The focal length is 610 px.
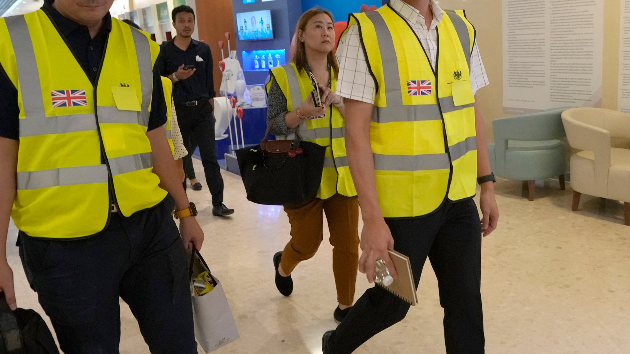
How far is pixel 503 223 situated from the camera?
468 cm

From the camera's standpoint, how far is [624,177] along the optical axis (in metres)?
4.49

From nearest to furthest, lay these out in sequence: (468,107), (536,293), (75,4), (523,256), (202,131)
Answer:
(75,4)
(468,107)
(536,293)
(523,256)
(202,131)

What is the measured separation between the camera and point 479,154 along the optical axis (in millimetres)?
2067

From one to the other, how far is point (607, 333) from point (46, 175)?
250 cm

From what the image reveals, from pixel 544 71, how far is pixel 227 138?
461 cm

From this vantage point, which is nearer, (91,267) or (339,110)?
(91,267)

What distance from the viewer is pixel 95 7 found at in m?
1.55

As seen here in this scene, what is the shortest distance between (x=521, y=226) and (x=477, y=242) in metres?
2.87

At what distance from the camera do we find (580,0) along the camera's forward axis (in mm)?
5389

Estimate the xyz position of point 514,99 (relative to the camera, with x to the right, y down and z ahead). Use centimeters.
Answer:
(200, -77, 615)

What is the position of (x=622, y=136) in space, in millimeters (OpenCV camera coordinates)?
(2585, -339, 5139)

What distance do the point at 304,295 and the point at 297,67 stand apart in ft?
4.28

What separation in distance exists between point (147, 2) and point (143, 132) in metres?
17.3

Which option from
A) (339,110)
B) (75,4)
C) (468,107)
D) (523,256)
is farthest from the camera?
(523,256)

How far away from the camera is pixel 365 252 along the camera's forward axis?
179 cm

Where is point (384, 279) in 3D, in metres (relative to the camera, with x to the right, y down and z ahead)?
(0.20, 0.30, 1.78)

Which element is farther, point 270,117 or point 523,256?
point 523,256

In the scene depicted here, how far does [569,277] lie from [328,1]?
21.1ft

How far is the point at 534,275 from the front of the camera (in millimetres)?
3568

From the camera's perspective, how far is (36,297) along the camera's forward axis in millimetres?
3675

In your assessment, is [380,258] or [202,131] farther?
[202,131]

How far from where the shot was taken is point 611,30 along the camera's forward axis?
5189 mm
